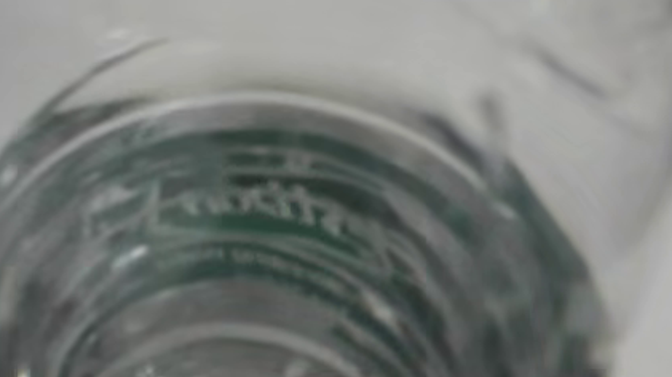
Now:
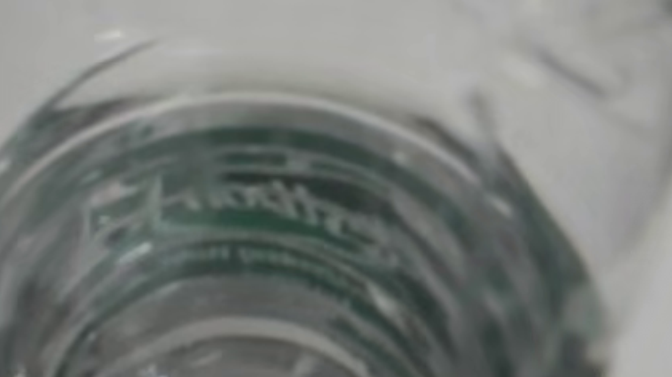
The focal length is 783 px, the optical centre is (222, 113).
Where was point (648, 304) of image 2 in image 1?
[653, 300]
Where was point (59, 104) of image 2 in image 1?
[63, 105]
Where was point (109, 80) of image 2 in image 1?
[107, 83]
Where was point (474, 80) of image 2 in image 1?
[474, 79]
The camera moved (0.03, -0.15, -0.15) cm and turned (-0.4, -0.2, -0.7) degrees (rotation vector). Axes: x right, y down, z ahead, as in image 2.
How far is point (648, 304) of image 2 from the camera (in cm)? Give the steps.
Same point in image 1: (653, 300)
Lens distortion: small
With the camera's turn undone = (653, 300) rotated by (0.4, 0.2, 0.7) degrees = (654, 300)
Shift in x = 654 − 648 = 6 px, too small to triangulate
Depth ≈ 19.2 cm
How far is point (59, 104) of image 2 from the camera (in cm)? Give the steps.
Same point in image 1: (63, 105)
Lens distortion: small
With the camera's turn undone = (63, 105) rotated by (0.4, 0.2, 0.7) degrees = (66, 98)
Shift in x = 66 − 59 = 7 px, too small to triangulate
Depth ≈ 24.8 cm
